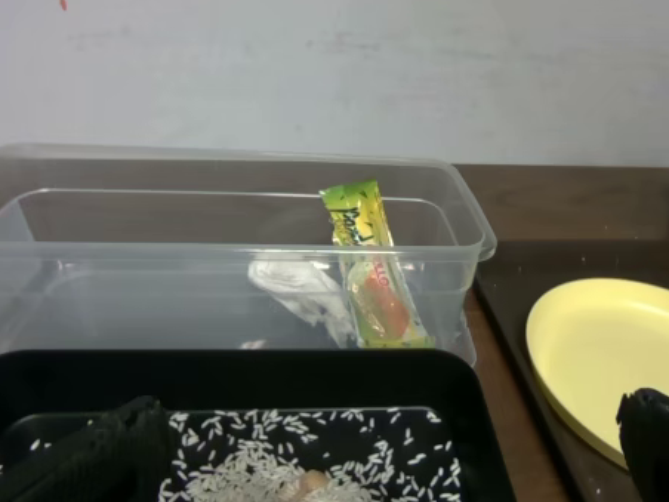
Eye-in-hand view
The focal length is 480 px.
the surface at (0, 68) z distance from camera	53.5 cm.
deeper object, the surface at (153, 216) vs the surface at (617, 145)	The surface at (617, 145).
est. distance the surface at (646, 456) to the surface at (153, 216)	36.5 cm.
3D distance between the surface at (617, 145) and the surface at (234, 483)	63.4 cm.
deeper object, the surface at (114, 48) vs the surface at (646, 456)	The surface at (114, 48).
